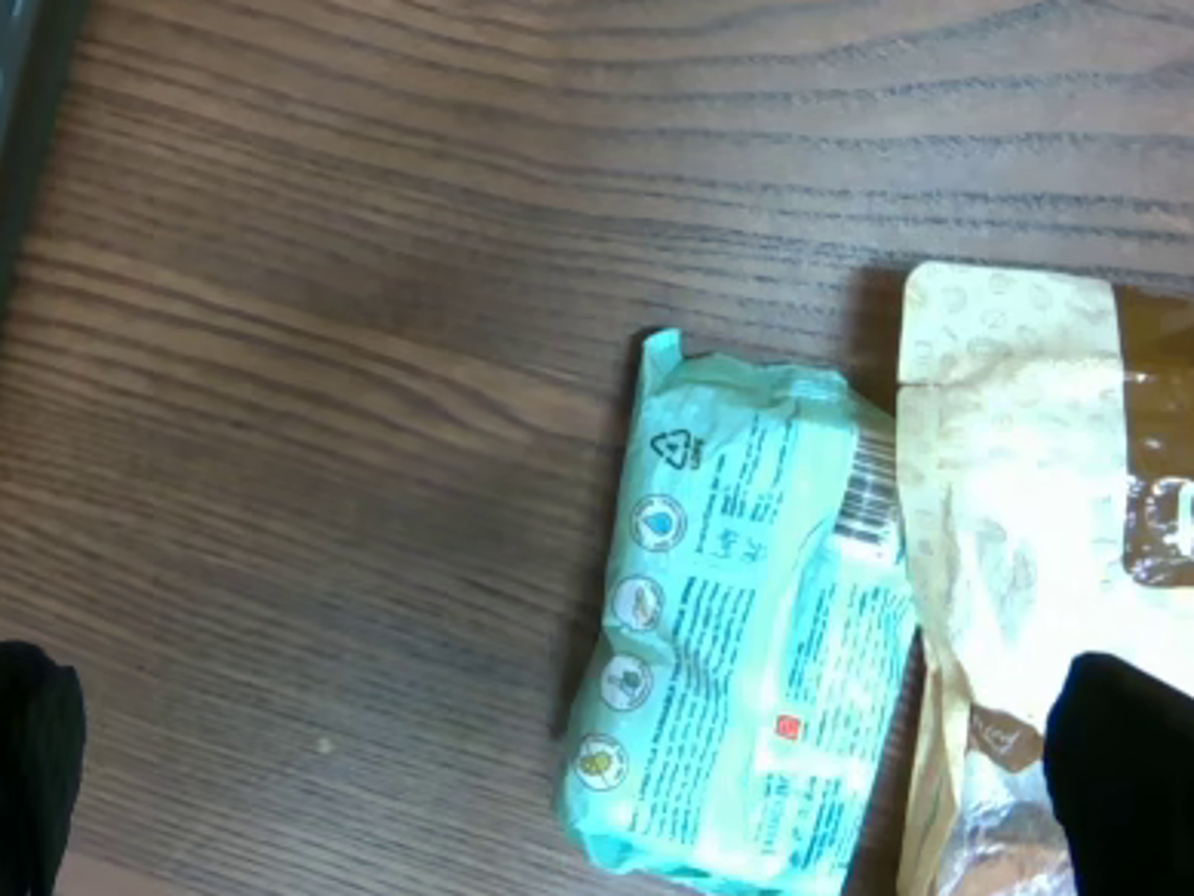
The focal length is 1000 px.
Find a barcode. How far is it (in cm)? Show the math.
Location: (864, 526)
Edges: (867, 428), (867, 541)
Size in pixels = 541 - 428 = 113 px
Physical size ≈ 2.6 cm
Depth = focal length * physical size / size in pixels = 1000 * 2.6 / 113 = 23.0 cm
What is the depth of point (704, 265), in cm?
24.6
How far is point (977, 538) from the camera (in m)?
0.204
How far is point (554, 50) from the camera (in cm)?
24.4
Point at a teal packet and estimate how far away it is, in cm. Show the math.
Location: (735, 704)
Edges: (609, 596), (905, 655)
Size in pixels = sqrt((905 - 609)^2 + (655 - 596)^2) = 302 px
Physical size ≈ 6.9 cm
Depth = focal length * physical size / size in pixels = 1000 * 6.9 / 302 = 22.8 cm
